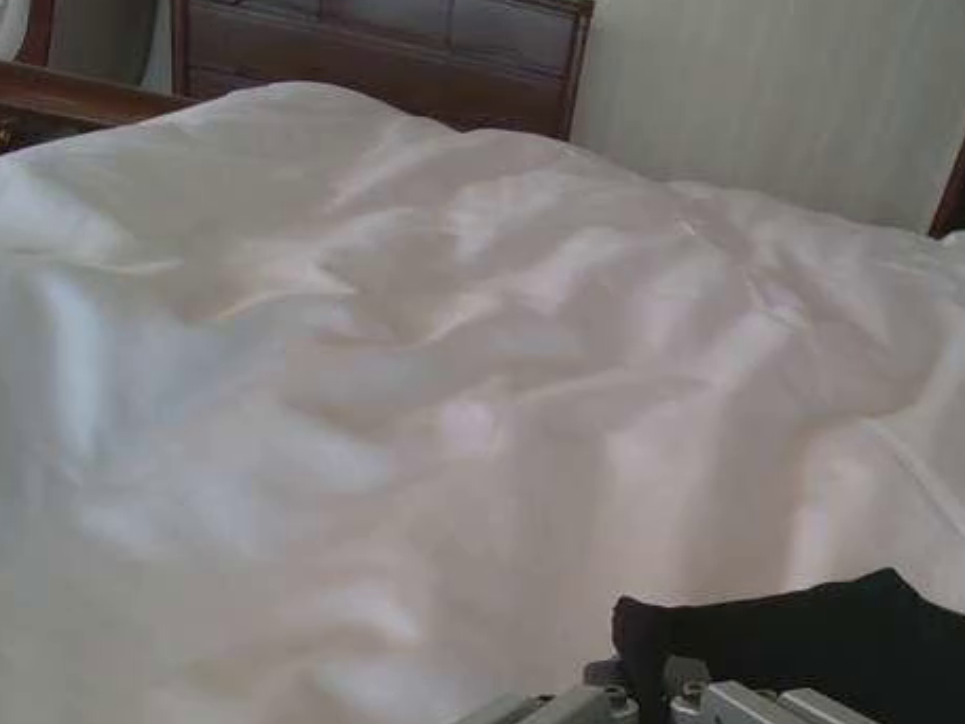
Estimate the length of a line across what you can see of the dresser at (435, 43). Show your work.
True span ≈ 112.1 cm
Edge pixels: (174, 13), (579, 60)
Span in the image = √((579 - 174)² + (60 - 13)²) = 408 px
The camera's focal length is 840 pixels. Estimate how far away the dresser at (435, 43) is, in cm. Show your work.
Distance = focal length · true span / span in the image = 840 · 112.1 / 408 = 230.8 cm
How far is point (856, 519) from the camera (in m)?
0.313
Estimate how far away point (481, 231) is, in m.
0.609
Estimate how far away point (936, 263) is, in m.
0.968
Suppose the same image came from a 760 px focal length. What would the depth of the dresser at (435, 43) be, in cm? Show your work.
Distance = focal length · true span / span in the image = 760 · 112.1 / 408 = 208.8 cm
